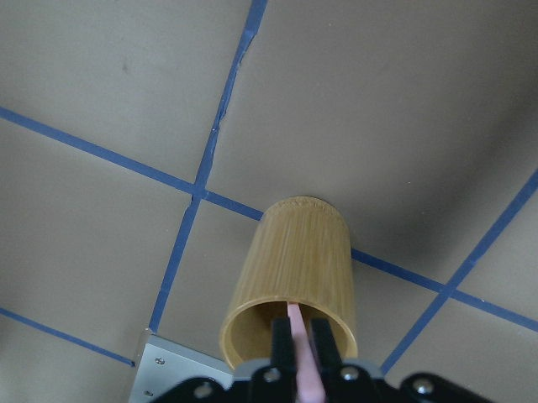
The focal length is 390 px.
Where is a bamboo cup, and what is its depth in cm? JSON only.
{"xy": [298, 262], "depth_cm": 24.0}
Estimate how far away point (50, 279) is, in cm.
41.0
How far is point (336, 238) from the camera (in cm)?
28.2
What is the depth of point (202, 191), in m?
0.34
